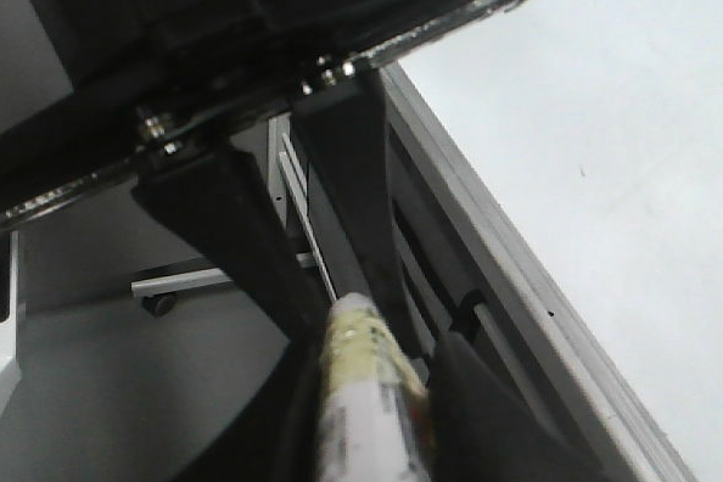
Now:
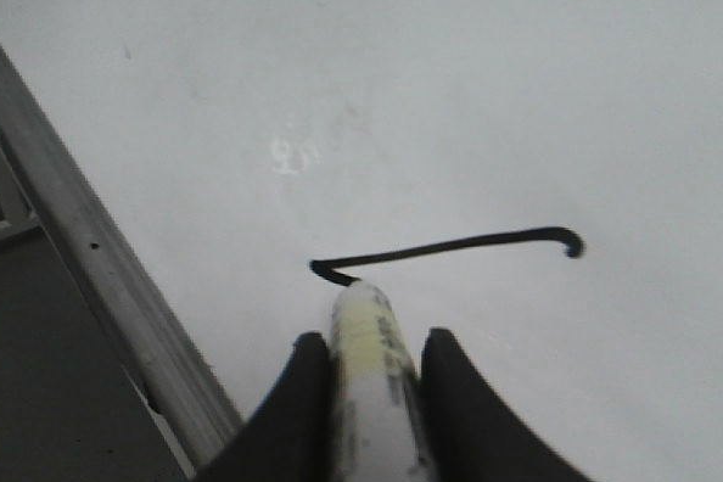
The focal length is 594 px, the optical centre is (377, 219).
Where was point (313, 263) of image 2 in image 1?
out of view
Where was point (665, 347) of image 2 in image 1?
out of view
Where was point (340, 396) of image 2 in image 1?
on the gripper
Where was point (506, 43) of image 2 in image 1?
out of view
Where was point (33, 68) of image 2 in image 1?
[491, 170]
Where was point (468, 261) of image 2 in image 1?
out of view
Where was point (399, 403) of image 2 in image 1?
on the gripper
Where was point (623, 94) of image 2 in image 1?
out of view
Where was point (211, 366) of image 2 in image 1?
[666, 433]
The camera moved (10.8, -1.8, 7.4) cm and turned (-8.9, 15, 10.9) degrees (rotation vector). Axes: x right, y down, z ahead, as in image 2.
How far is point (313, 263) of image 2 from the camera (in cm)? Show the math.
Same point in image 1: out of view, so can't triangulate
Depth by eye: about 17.9 cm
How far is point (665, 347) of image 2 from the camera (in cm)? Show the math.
Same point in image 1: out of view, so can't triangulate
Depth by eye: about 14.0 cm
